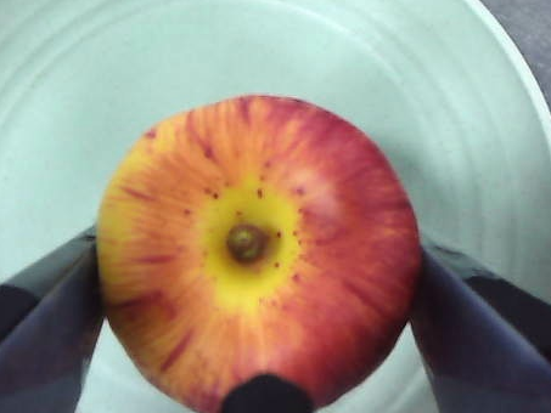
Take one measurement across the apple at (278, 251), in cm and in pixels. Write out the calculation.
Actual span: about 6.1 cm
Edges: (98, 266), (418, 240)
Apparent span = sqrt((418 - 98)^2 + (266 - 240)^2) = 321 px
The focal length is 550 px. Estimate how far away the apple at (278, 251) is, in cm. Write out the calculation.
Distance = focal length * actual span / apparent span = 550 * 6.1 / 321 = 10.5 cm
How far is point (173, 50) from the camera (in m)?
0.194
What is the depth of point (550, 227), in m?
0.140
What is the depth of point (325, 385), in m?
0.093
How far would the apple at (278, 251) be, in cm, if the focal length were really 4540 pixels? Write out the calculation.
Distance = focal length * actual span / apparent span = 4540 * 6.1 / 321 = 86.3 cm
